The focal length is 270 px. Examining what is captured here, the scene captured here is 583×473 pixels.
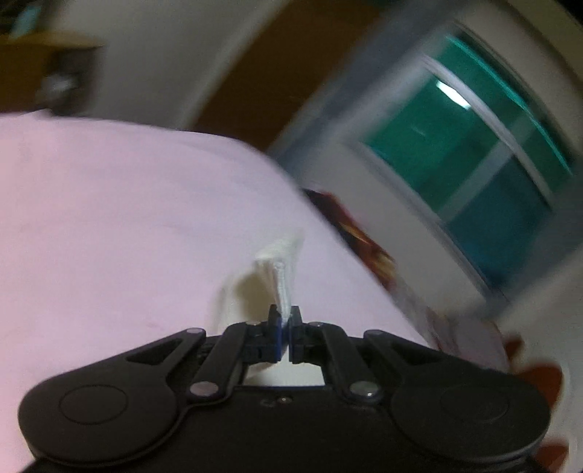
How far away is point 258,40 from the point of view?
1618 mm

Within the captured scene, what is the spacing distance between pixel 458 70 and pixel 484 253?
4.358ft

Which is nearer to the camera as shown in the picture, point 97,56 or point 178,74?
point 97,56

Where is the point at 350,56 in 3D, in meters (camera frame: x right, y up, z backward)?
(0.419, 1.227, -1.383)

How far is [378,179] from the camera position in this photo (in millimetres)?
1675

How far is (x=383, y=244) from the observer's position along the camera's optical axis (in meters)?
1.762

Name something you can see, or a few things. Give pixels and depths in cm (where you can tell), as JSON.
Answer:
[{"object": "cream garment", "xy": [281, 277]}, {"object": "pink bedspread", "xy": [109, 218], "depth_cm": 17.3}, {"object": "green window", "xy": [474, 153]}]

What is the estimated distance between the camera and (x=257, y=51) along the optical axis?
5.422 ft

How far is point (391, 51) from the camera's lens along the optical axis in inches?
49.63

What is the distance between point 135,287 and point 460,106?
2022 millimetres

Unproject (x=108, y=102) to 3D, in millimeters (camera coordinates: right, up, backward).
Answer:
(-1229, 1006, -1379)

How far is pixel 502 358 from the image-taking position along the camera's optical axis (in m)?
1.133

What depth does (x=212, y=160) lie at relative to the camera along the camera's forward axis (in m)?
0.347

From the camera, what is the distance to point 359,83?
4.611 ft

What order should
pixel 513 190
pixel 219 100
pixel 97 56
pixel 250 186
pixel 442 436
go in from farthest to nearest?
pixel 219 100
pixel 513 190
pixel 97 56
pixel 250 186
pixel 442 436

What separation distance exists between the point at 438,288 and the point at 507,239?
664 millimetres

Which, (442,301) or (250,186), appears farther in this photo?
(442,301)

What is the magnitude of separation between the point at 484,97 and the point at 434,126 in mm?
493
